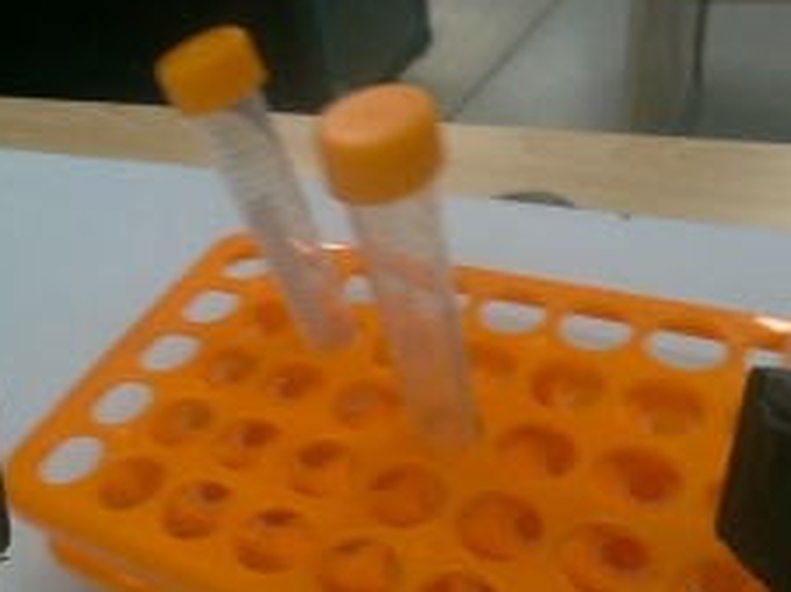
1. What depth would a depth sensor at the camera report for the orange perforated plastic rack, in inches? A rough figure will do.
Approx. 6 in.
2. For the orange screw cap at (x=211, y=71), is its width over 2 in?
No.
